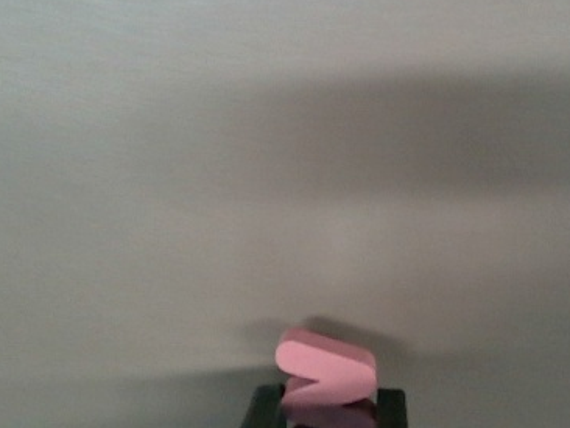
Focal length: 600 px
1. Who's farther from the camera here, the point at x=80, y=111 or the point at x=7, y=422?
the point at x=7, y=422
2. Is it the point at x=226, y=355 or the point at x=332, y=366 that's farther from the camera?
the point at x=226, y=355
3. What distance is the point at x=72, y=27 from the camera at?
6.0 in
